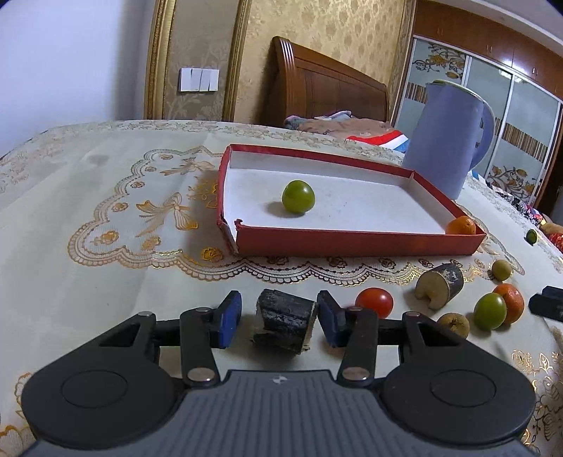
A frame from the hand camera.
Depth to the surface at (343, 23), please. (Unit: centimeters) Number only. 136.2
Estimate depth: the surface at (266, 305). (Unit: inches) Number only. 5.3
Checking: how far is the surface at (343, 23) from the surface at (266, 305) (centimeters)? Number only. 199.6
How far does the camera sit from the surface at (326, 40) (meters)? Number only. 1.331
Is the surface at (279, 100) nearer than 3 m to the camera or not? Yes
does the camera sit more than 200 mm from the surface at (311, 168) Yes
